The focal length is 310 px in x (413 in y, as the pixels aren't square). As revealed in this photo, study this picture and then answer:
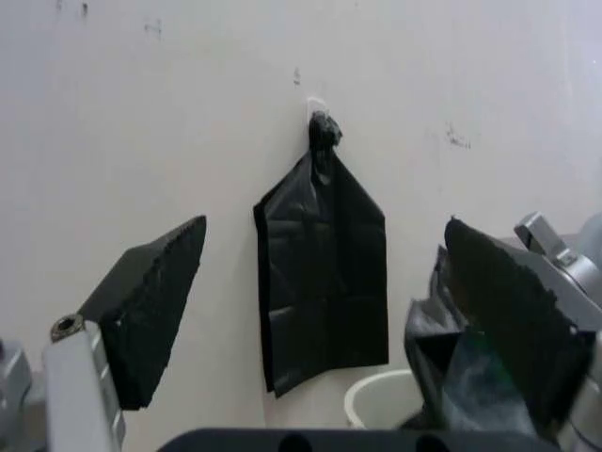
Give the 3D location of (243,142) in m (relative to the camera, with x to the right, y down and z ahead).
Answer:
(-0.107, -0.127, 0.601)

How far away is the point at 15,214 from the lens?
42.1cm

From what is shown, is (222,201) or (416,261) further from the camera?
(416,261)

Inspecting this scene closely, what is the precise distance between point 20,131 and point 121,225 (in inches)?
6.28

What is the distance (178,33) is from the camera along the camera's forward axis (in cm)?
54.7

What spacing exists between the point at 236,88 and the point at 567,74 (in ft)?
5.616

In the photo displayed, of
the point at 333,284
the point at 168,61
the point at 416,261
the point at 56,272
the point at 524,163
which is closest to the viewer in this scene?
the point at 56,272

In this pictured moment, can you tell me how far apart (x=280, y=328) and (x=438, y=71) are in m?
0.789

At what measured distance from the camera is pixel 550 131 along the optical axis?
1.344m

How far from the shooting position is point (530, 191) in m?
1.220

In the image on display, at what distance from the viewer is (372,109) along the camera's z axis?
790 millimetres

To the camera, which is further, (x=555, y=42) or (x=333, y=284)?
(x=555, y=42)

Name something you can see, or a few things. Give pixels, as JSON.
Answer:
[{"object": "garbage bag", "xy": [438, 363]}]

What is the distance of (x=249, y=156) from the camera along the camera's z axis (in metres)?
0.607

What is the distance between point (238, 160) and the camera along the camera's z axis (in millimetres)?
593

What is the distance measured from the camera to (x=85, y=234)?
0.460m

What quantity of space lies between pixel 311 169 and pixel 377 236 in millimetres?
192

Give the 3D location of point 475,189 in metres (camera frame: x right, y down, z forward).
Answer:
(0.597, -0.099, 1.016)
